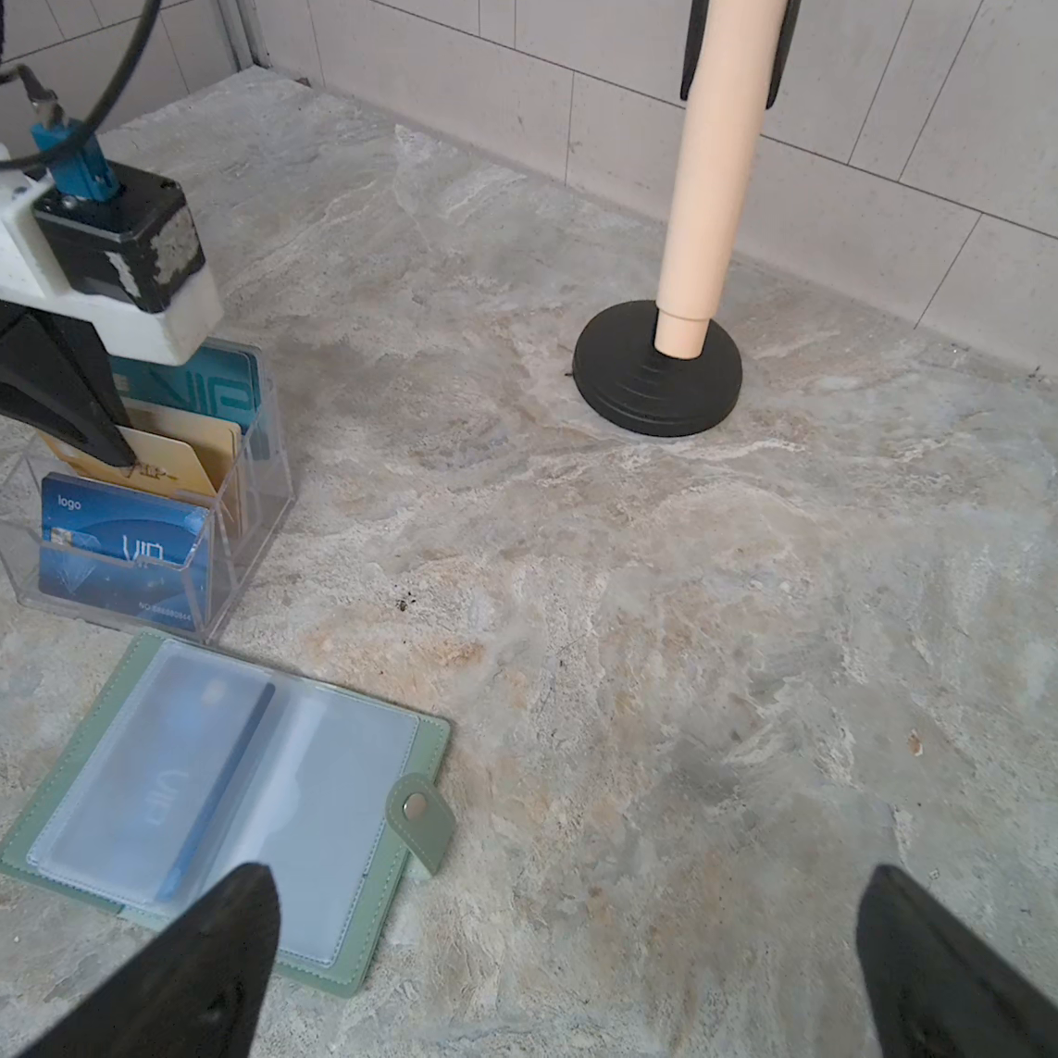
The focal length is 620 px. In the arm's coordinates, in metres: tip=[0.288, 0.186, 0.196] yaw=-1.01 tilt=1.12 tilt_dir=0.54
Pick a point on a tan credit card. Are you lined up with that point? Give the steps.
Tan credit card: pixel (169, 469)
Spot straight below the gripper: (525, 997)
Gap right in the picture ≈ -0.179 m
Gap up in the picture ≈ 0.199 m
Picture right, in the arm's axes = (cos(yaw), sin(yaw)) = (cos(-1.01), sin(-1.01)) = (0.532, -0.847)
Picture up, in the arm's axes = (-sin(yaw), cos(yaw)) = (0.847, 0.532)
Move = gap right × picture right + gap up × picture up = -0.179 × (0.532, -0.847) + 0.199 × (0.847, 0.532) = (0.073, 0.257) m
New position = tip + move = (0.288, 0.186) + (0.073, 0.257) = (0.361, 0.443) m
Distance to move = √(0.073² + 0.257²) = 0.267 m
Lined up (within 0.02 m)? 0.267 ≥ 0.02, so no
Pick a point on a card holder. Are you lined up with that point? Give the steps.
Card holder: pixel (299, 763)
Spot straight below the gripper: (525, 997)
Gap right in the picture ≈ -0.102 m
Gap up in the picture ≈ 0.080 m
Picture right, in the arm's axes = (cos(yaw), sin(yaw)) = (cos(-1.01), sin(-1.01)) = (0.532, -0.847)
Picture up, in the arm's axes = (-sin(yaw), cos(yaw)) = (0.847, 0.532)
Move = gap right × picture right + gap up × picture up = -0.102 × (0.532, -0.847) + 0.080 × (0.847, 0.532) = (0.013, 0.129) m
New position = tip + move = (0.288, 0.186) + (0.013, 0.129) = (0.301, 0.315) m
Distance to move = √(0.013² + 0.129²) = 0.130 m
Lined up (within 0.02 m)? 0.130 ≥ 0.02, so no
